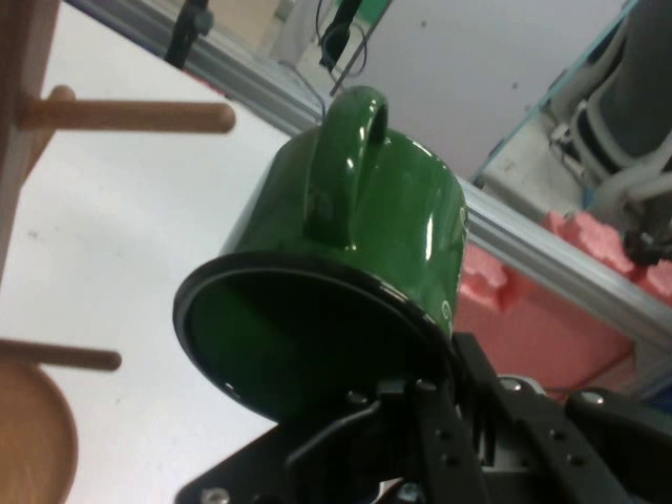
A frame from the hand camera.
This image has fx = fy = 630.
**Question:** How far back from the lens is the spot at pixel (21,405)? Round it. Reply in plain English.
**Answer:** From where the picture was taken, the spot at pixel (21,405) is about 39 cm away.

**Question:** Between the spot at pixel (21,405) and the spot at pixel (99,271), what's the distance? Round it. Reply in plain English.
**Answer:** A string stretched from the spot at pixel (21,405) to the spot at pixel (99,271) would measure 14 cm.

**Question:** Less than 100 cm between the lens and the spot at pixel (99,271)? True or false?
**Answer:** True.

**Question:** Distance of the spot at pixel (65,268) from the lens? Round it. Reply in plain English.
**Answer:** As far as I can tell, the spot at pixel (65,268) is 49 cm from the camera.

